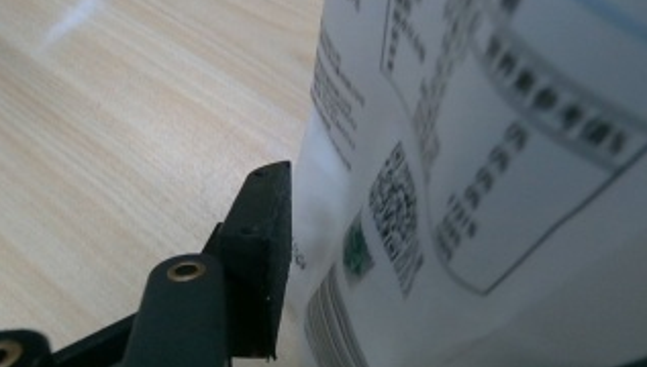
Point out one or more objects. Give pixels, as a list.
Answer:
- pouch [531,129]

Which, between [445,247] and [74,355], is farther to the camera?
[74,355]

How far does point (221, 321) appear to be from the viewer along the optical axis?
68 millimetres

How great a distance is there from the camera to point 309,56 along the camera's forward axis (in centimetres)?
20.7

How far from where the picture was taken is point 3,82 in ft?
0.577

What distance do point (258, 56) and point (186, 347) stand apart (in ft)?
0.532

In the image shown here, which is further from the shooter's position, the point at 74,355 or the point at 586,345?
the point at 74,355

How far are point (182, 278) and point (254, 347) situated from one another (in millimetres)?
21

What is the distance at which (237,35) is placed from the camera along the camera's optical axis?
0.210 m

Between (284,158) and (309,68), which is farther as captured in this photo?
(309,68)

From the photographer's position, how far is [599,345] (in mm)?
43

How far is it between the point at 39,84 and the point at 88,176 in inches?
2.09

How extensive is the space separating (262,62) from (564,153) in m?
0.180

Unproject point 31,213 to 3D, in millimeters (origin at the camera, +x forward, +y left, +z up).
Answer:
(146, 95, -10)

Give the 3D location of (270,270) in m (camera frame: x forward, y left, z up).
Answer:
(0.086, 0.010, -0.017)

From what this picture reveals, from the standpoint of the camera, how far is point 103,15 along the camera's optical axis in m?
0.207

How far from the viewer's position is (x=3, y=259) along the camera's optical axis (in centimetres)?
13.6

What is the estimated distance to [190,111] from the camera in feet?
0.586
